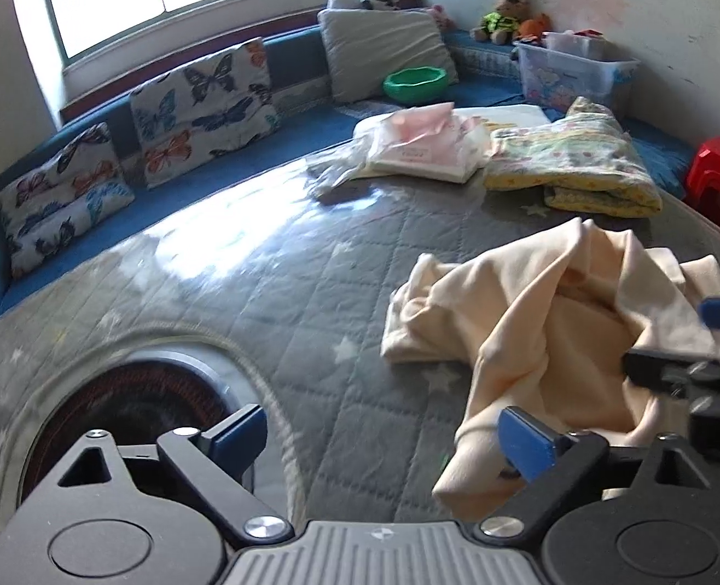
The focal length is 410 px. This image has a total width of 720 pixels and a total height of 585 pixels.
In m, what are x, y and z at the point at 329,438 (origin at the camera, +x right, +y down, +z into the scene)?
(-0.019, 0.088, 0.235)

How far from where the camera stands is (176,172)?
1467 millimetres

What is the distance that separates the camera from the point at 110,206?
4.408 feet

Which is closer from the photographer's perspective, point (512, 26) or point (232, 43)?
point (512, 26)

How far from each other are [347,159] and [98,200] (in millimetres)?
1344

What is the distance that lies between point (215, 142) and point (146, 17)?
135.4cm

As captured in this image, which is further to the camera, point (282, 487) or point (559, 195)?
point (559, 195)

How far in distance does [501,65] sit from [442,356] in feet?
5.669

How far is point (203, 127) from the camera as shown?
4.895 feet

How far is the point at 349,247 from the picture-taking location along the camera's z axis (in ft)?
1.214

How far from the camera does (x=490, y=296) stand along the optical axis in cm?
24.4

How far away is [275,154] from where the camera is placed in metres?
1.412

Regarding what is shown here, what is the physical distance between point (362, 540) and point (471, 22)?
235.0 centimetres

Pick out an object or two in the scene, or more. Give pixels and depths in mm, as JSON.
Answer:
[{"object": "plastic storage bin", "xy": [573, 73], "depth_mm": 1166}, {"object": "quilted round table", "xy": [272, 300], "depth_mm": 335}]

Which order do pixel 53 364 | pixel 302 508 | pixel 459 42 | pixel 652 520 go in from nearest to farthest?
pixel 652 520
pixel 302 508
pixel 53 364
pixel 459 42

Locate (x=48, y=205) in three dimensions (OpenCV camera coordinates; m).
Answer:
(-1.282, -0.371, 1.282)

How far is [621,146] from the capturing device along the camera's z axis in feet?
1.211

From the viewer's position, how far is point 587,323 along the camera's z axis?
0.729 ft
